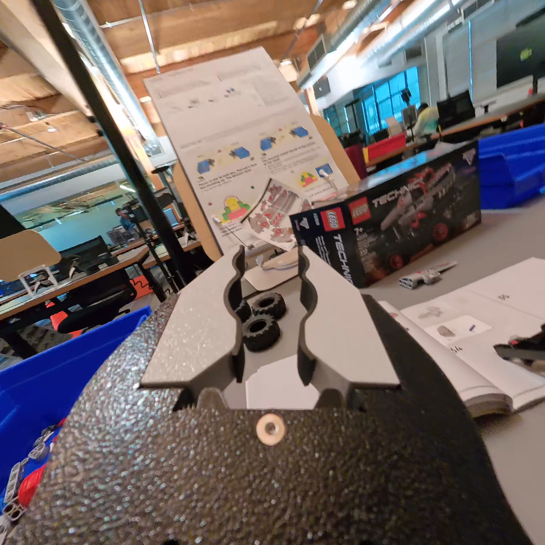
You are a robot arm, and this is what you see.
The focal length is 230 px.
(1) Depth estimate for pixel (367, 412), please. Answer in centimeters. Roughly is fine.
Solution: around 6 cm
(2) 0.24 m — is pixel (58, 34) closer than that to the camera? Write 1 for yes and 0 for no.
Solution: 0
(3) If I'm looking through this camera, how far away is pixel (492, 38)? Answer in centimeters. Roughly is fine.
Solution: around 453 cm
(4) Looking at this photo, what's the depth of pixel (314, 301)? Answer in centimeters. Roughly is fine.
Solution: around 9 cm
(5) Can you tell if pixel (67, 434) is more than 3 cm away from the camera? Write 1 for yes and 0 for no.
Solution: 1
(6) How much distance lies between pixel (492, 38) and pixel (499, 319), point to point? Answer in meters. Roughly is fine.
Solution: around 7.60 m
